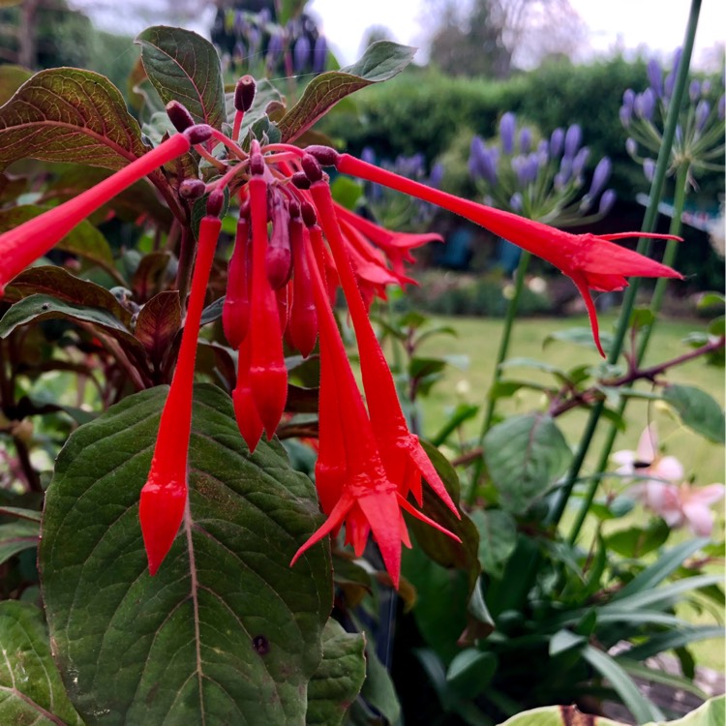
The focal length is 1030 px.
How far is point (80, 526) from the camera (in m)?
0.462
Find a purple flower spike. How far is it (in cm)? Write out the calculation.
Location: (482, 161)
Opposite edges: (474, 136), (490, 183)
Size in pixels = sqrt((490 - 474)**2 + (183 - 136)**2) = 50 px
Actual size ~ 4.1 cm
Depth = focal length * actual size / size in pixels = 1030 * 4.1 / 50 = 84.5 cm
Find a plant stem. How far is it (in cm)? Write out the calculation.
Location: (498, 366)
Opposite edges: (468, 503), (525, 250)
Size in pixels = sqrt((525 - 468)**2 + (503 - 250)**2) = 259 px
Actual size ~ 18.8 cm
Depth = focal length * actual size / size in pixels = 1030 * 18.8 / 259 = 74.8 cm
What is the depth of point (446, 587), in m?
0.663
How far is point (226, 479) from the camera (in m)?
0.480
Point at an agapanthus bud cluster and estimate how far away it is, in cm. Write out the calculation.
Location: (540, 174)
Opposite edges: (470, 149), (614, 199)
Size in pixels = sqrt((614 - 470)**2 + (199 - 149)**2) = 152 px
Actual size ~ 12.6 cm
Depth = focal length * actual size / size in pixels = 1030 * 12.6 / 152 = 85.4 cm
